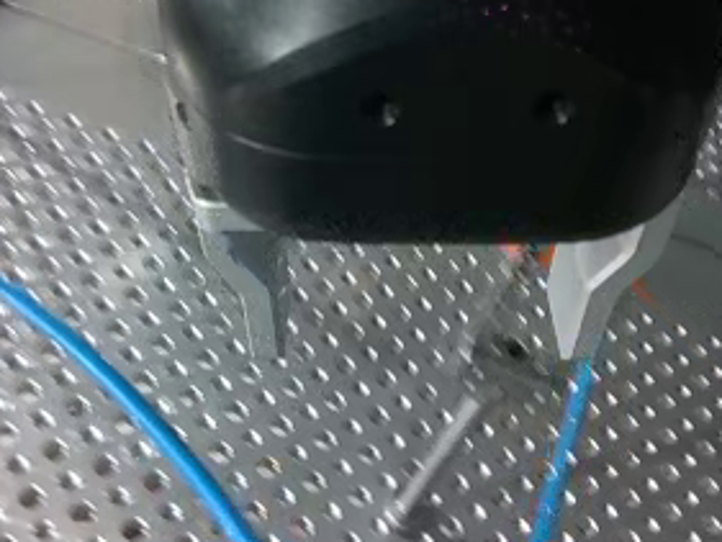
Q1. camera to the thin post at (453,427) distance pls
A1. 10.2 inches.

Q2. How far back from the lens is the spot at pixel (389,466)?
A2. 13.1 inches.

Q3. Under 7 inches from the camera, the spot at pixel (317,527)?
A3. No.

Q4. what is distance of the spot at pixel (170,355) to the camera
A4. 13.4 inches.

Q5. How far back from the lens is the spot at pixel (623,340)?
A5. 16.1 inches.

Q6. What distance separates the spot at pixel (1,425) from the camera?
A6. 12.0 inches.

